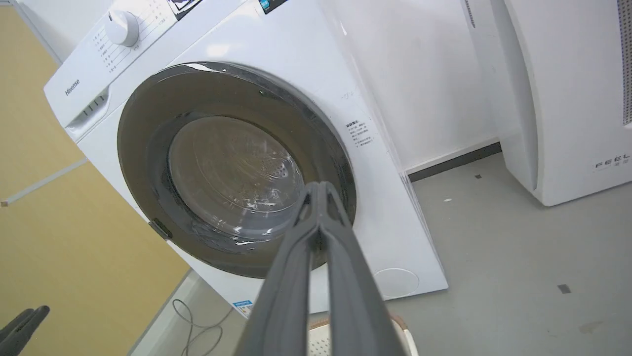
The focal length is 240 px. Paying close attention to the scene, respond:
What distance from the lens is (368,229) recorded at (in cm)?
50.9

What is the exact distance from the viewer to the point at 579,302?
435 mm

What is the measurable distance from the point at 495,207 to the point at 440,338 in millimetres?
419

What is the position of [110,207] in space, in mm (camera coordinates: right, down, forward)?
(-880, 139, 1019)

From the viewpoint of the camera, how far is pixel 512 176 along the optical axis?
766 millimetres

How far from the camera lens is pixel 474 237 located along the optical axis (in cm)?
67.1

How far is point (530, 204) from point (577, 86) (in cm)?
34.4

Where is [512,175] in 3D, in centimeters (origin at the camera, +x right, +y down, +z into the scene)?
(63.8, 0.1, 77.1)

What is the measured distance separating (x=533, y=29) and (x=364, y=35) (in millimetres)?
459

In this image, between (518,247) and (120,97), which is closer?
(120,97)

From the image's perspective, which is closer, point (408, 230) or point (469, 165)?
point (408, 230)

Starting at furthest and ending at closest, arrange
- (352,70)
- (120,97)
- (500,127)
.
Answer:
(500,127) → (120,97) → (352,70)

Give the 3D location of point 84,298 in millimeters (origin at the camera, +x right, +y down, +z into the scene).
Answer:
(-854, 458, 852)

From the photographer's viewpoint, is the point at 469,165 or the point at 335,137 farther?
the point at 469,165

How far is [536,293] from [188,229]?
781 millimetres

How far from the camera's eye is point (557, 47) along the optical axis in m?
0.42

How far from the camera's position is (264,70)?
382mm

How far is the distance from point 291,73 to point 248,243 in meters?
0.40

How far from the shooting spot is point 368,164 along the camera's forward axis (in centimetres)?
43.3

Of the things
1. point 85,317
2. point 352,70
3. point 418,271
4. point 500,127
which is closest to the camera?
point 352,70

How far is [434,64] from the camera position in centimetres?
77.2

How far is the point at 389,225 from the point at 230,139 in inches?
14.50

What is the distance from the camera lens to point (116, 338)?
2.938ft
